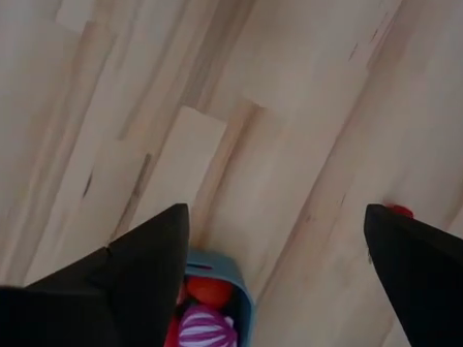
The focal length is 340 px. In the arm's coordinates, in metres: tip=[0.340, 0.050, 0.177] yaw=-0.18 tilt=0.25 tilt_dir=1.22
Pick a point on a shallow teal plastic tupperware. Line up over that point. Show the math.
Shallow teal plastic tupperware: at (209, 264)
Where the gripper would land: (250, 165)
Gap right in the picture ≈ -0.036 m
Gap up in the picture ≈ -0.083 m
Picture right, in the arm's axes = (cos(yaw), sin(yaw)) = (cos(-0.18), sin(-0.18)) = (0.984, -0.179)
Picture up, in the arm's axes = (-sin(yaw), cos(yaw)) = (0.179, 0.984)
Move = gap right × picture right + gap up × picture up = -0.036 × (0.984, -0.179) + (-0.083) × (0.179, 0.984) = (-0.050, -0.075) m
New position = tip + move = (0.340, 0.050) + (-0.050, -0.075) = (0.290, -0.025) m
Length of the move = √((-0.050)² + (-0.075)²) = 0.090 m
Lined up already (within 0.02 m)? 0.090 ≥ 0.02, so no
